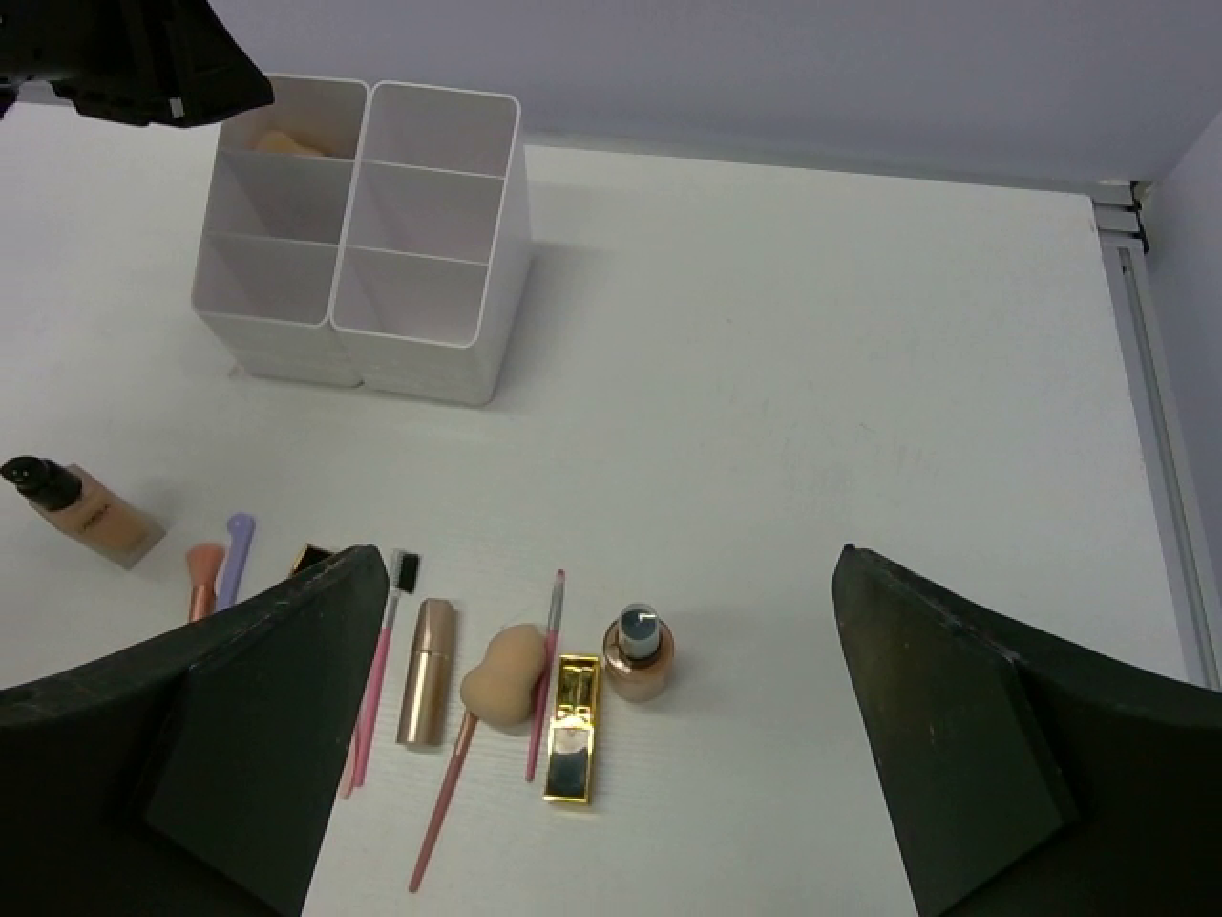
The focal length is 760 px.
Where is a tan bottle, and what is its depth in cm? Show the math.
Location: (86, 512)
Opposite edges: (61, 532), (96, 479)
Apparent size = sqrt((96 - 61)**2 + (532 - 479)**2) = 64 px
True size ~ 3.4 cm
Depth = focal length * true size / apparent size = 760 * 3.4 / 64 = 40.4 cm
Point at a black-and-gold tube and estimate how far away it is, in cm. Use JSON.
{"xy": [569, 749], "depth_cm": 38.7}
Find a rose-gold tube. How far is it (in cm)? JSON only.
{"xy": [428, 669], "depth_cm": 41.3}
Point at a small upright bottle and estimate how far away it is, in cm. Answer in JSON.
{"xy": [636, 650], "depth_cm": 35.0}
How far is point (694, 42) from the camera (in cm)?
56.8
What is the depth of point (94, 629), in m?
0.45
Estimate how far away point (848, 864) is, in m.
0.38
